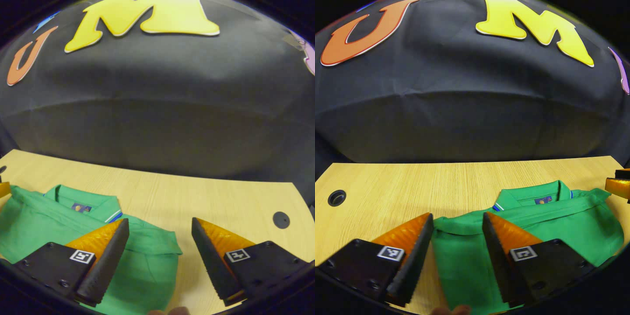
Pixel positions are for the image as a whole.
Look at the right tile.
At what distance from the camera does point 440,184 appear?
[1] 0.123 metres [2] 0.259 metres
2
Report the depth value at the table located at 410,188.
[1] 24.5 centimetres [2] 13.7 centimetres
1
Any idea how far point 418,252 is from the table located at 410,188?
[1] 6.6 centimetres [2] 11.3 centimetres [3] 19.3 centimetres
3
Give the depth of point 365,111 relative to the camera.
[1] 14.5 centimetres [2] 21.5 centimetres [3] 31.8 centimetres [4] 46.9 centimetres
2
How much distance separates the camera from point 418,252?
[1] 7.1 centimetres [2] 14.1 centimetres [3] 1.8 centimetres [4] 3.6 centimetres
1
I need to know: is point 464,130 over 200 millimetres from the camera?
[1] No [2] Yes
2
